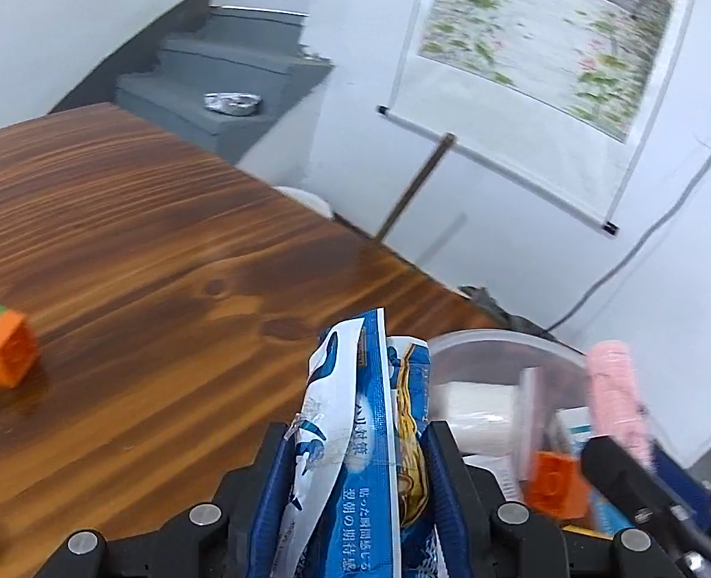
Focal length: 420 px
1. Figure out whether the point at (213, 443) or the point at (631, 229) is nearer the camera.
That would be the point at (213, 443).
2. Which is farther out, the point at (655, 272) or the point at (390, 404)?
The point at (655, 272) is further.
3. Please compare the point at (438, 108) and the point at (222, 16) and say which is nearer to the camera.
The point at (438, 108).
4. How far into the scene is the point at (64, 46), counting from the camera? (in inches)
About 47.8 inches.
